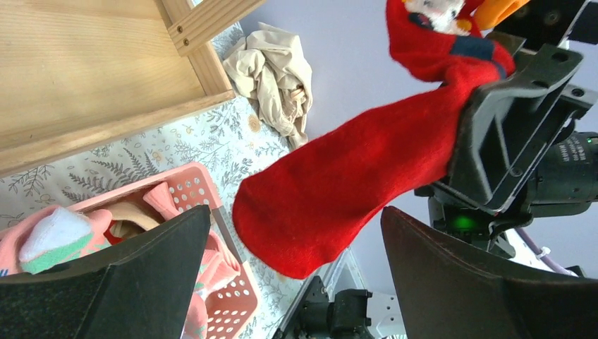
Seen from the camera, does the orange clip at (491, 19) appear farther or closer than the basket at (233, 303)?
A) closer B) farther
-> A
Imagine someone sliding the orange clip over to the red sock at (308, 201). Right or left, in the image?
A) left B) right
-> A
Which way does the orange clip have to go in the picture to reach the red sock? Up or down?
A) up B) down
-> B
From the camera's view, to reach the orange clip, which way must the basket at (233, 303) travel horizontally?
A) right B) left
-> A
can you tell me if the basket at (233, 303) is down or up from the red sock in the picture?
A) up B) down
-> B
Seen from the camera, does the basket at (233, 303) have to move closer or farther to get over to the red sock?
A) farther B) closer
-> B
